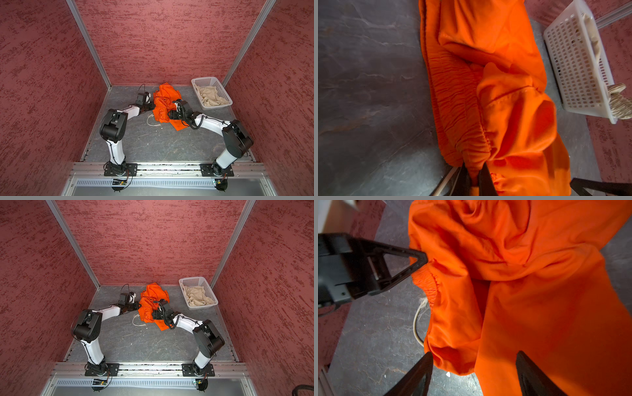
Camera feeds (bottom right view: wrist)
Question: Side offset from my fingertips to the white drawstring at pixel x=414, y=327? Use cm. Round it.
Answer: 13 cm to the left

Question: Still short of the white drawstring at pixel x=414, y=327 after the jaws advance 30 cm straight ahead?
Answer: no

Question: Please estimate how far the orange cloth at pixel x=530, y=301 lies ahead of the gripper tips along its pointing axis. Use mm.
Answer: roughly 65 mm

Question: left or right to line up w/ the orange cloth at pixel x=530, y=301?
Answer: right

